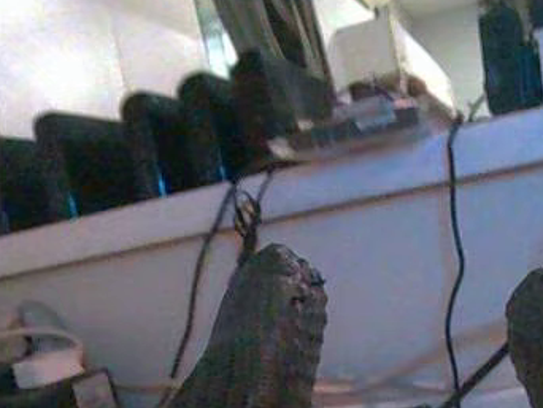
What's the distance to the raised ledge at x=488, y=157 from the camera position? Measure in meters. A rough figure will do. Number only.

0.44

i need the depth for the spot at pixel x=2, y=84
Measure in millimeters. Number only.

852

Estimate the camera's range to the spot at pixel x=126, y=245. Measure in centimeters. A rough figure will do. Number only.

58

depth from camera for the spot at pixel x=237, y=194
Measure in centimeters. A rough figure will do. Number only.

52

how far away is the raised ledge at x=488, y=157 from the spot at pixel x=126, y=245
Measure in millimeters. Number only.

316

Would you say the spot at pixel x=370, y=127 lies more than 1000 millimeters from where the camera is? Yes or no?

no

